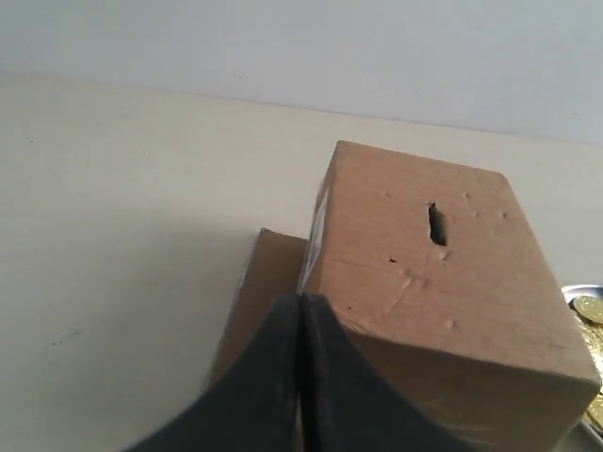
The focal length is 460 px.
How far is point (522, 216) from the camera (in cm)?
31.6
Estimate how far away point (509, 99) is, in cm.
68.3
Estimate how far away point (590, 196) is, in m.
0.592
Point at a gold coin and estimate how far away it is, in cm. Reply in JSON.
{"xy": [589, 306], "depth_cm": 39.9}
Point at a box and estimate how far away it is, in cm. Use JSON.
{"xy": [424, 254], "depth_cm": 26.5}
